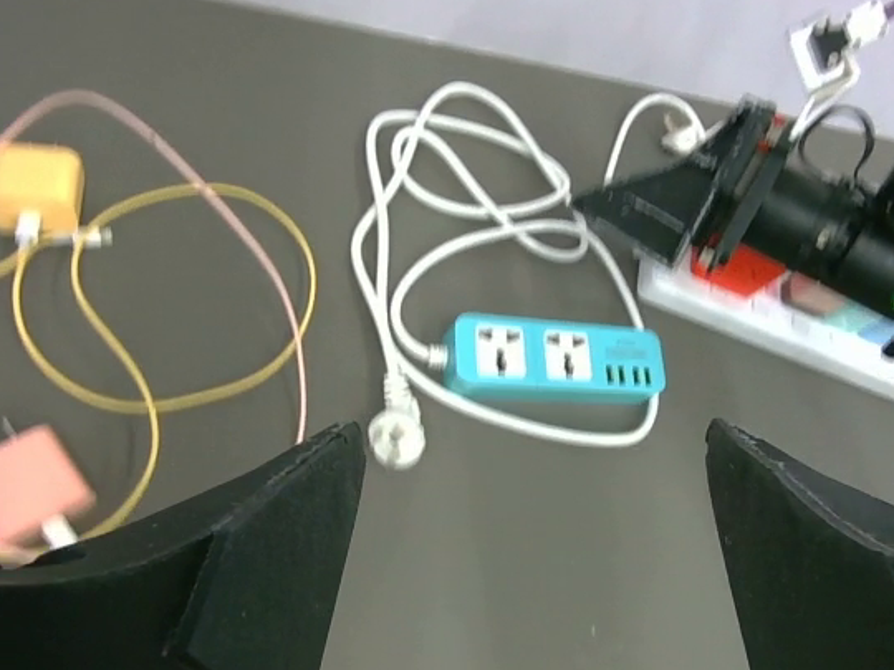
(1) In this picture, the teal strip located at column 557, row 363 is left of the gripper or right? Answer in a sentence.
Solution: Aligning the TCP with the teal strip located at column 557, row 363 requires a shift to the right.
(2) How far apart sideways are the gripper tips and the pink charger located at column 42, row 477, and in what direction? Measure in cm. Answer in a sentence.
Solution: The left-right offset of the pink charger located at column 42, row 477 with respect to the end effector is 24.2 cm to the left.
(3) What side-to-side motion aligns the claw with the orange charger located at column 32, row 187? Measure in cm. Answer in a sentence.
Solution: The arm's lateral step to align the jaws with the orange charger located at column 32, row 187 is 28.0 cm to the left.
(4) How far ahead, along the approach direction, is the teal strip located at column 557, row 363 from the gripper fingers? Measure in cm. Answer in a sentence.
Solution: Measured along the approach axis, the fingertips are short of the teal strip located at column 557, row 363 by 20.0 cm.
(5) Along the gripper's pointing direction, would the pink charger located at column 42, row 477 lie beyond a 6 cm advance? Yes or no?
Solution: Yes
